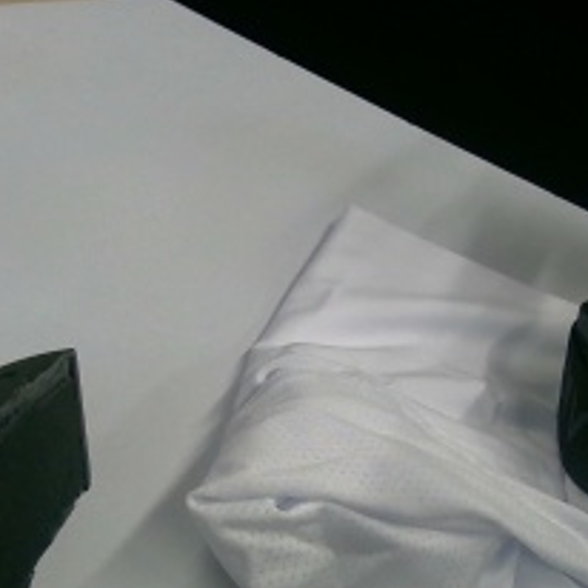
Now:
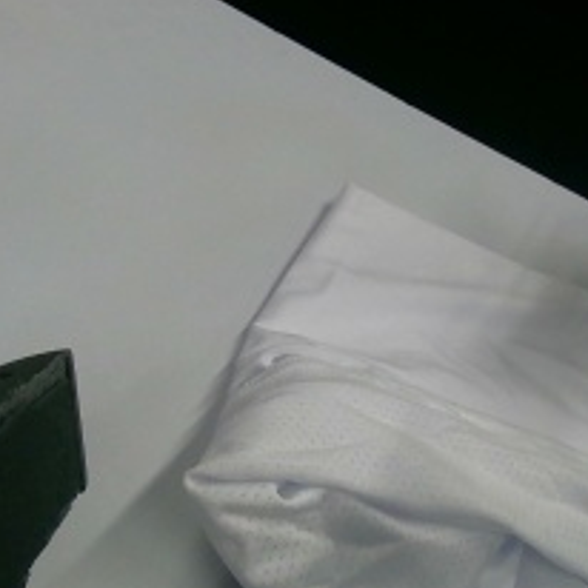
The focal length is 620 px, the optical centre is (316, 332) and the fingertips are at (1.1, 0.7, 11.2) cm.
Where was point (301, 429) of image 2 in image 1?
[297, 444]
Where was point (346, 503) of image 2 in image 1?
[344, 515]
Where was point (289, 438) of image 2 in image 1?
[284, 454]
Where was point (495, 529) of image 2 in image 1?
[491, 534]
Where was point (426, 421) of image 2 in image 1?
[421, 432]
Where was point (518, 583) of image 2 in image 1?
[515, 587]
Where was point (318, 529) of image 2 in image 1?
[317, 540]
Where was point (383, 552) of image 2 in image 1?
[382, 560]
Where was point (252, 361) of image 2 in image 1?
[251, 380]
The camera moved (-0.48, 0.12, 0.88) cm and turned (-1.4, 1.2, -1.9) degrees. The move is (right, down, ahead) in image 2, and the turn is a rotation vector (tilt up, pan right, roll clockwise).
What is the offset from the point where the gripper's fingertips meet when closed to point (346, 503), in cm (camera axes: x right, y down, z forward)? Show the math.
Same point in image 1: (344, 515)
Lens distortion: small
Corrected for the turn = (344, 515) rotated by (1.4, -1.2, 1.9) degrees = (325, 499)
Shift in x = 325 - 346 = -21 px
Pixels from centre = 325 - 316 = 9 px
Depth = (focal length * move right - pixels from centre * move ahead) / shift = (620 * (-0.48) - 9 * 0.88) / (-21) = (-297.6 - 7.92) / (-21) = -305.52 / (-21) = 14.5 cm
Right of the camera = (x - centre x) * depth / focal length = (346 - 316) * 14.5 / 620 = 0.7 cm
Down from the camera = (y - centre y) * depth / focal length = (503 - 332) * 14.5 / 620 = 4.0 cm
From the fingertips = (right, down, depth) - fingertips = (0.7, 4.0, 14.5) - (1.1, 0.7, 11.2) = (-0.4, 3.3, 3.3) cm
Between the fingers? no
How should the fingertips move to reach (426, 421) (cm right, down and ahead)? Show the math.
Same point in image 1: (421, 432)
Lens distortion: small
Corrected for the turn = (421, 432) rotated by (1.4, -1.2, 1.9) degrees = (404, 419)
Shift in x = 404 - 426 = -22 px
Pixels from centre = 404 - 316 = 88 px
Depth = (focal length * move right - pixels from centre * move ahead) / shift = (620 * (-0.48) - 88 * 0.88) / (-22) = (-297.6 - 77.44) / (-22) = -375.04 / (-22) = 17.0 cm
Right of the camera = (x - centre x) * depth / focal length = (426 - 316) * 17.0 / 620 = 3.0 cm
Down from the camera = (y - centre y) * depth / focal length = (421 - 332) * 17.0 / 620 = 2.4 cm
From the fingertips = (right, down, depth) - fingertips = (3.0, 2.4, 17.0) - (1.1, 0.7, 11.2) = (1.9, 1.7, 5.8) cm
Between the fingers? no
